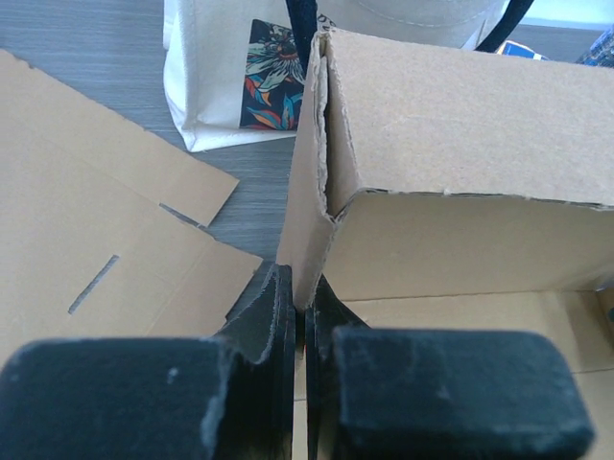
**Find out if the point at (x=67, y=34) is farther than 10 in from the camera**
yep

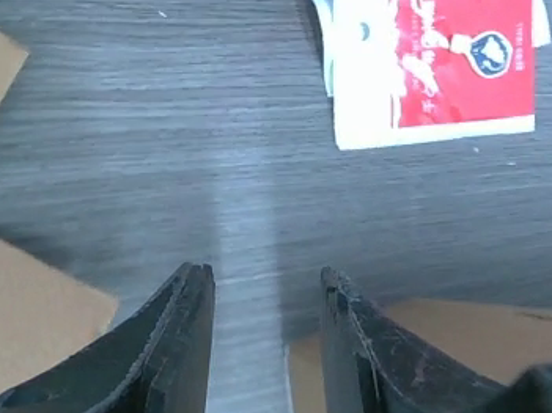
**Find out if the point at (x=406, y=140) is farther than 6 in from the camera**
yep

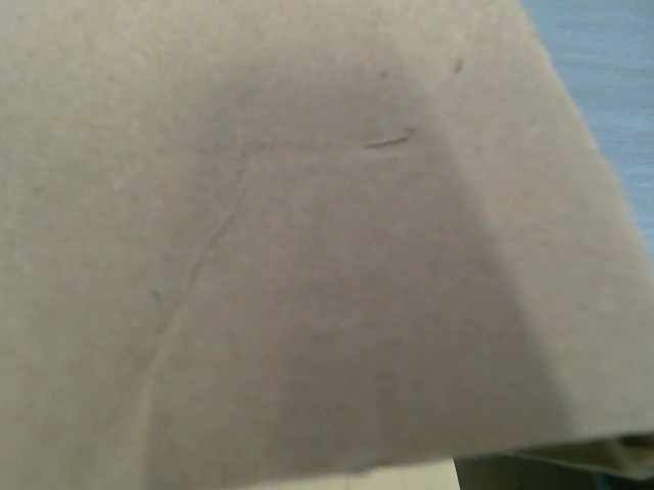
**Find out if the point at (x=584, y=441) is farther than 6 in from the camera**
nope

